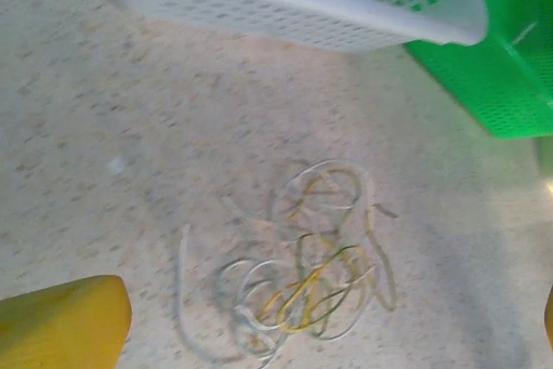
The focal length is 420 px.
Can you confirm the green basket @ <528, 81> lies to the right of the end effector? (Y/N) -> Y
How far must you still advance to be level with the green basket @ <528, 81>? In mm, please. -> Around 286 mm
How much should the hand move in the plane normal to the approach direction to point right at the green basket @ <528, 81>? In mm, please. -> 166 mm right / 43 mm down
